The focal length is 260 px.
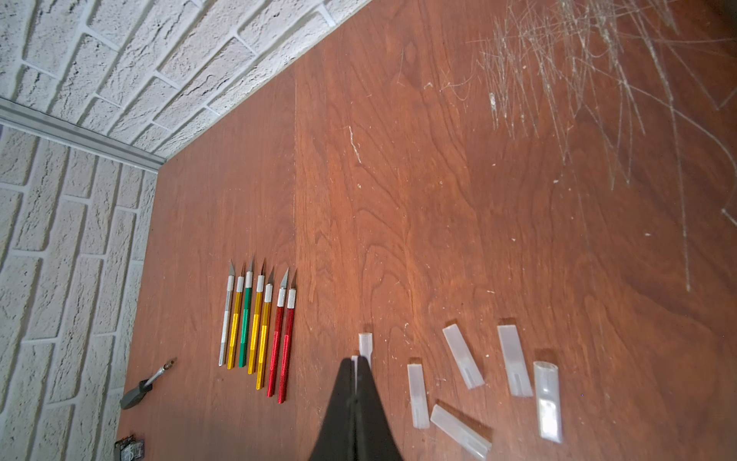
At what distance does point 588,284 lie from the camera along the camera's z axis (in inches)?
6.56

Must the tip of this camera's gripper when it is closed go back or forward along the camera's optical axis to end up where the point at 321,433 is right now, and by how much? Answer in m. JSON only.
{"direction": "back", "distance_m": 0.030}

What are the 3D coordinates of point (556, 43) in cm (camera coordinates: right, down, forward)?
(15.9, -13.4, 20.4)

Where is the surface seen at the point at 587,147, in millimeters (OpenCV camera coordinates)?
(163, -51, 180)

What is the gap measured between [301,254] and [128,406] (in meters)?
0.484

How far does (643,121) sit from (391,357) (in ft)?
0.787

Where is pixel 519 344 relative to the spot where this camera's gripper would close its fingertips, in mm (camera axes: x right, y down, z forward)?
(111, 25, 82)

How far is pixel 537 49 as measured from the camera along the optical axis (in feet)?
0.693

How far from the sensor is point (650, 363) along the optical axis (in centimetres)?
14.6

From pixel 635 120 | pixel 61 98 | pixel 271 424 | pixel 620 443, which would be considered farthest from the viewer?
pixel 61 98

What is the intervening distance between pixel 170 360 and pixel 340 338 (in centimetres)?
37.4

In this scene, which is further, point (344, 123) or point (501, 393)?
point (344, 123)

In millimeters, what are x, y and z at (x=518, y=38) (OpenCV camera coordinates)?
(140, -150, 222)

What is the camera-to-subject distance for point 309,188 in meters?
0.334

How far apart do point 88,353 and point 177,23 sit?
62.6 centimetres

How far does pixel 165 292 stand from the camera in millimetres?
509

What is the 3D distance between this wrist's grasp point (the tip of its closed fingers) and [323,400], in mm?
204

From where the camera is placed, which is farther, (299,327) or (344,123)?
(344,123)

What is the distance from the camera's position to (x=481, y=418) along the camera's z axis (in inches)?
7.28

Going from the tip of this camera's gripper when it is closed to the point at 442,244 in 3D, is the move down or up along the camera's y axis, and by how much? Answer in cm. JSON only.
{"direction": "up", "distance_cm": 3.6}

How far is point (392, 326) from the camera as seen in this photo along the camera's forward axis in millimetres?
235

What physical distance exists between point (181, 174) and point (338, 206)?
1.569 ft

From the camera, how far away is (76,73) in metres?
0.457

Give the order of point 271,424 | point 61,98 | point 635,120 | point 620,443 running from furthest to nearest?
point 61,98
point 271,424
point 635,120
point 620,443

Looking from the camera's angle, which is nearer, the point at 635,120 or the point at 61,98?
the point at 635,120

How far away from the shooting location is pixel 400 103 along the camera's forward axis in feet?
0.912

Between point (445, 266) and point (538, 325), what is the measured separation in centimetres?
7.2
